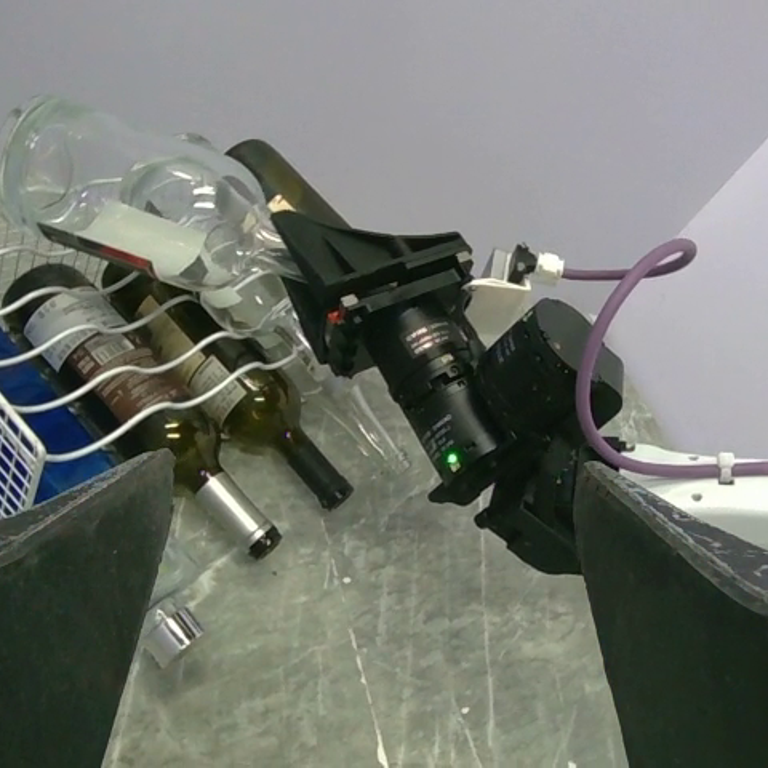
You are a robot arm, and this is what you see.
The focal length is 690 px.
Which way, and how far, should the hand shift sideways to be centered on the bottle at x=85, y=352? A rough figure will do. 236 mm to the left
Along the gripper's pointing direction, how far is the fingertip plane from the bottle at x=85, y=352? A rough figure will do. Approximately 267 mm
